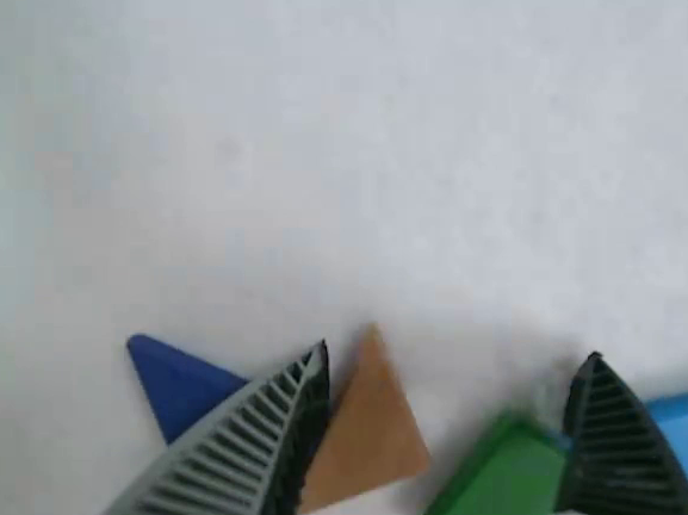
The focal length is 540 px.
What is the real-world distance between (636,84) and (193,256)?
99 millimetres

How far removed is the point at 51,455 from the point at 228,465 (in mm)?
59

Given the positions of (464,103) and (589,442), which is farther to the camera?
(464,103)

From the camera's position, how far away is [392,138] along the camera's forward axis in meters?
0.113

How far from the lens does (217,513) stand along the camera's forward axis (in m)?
0.080

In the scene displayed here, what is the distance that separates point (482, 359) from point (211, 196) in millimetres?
68

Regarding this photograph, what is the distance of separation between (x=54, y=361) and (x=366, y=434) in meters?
0.071

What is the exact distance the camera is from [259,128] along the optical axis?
0.115 m

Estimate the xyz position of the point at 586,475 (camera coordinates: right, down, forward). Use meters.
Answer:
(0.039, 0.035, 0.085)

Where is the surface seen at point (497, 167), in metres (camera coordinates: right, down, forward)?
(0.032, -0.019, 0.112)

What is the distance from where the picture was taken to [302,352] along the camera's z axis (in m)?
0.117

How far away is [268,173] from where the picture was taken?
0.115 m

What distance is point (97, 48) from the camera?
0.117 meters

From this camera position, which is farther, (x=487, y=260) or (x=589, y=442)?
(x=487, y=260)

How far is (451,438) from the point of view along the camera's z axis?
116 mm

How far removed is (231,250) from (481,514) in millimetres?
76

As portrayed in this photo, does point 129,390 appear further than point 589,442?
Yes

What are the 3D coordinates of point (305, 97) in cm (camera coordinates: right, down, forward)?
(-0.8, -3.4, 11.4)

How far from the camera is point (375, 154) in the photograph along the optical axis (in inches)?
4.47

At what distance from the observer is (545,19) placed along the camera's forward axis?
10.9 cm
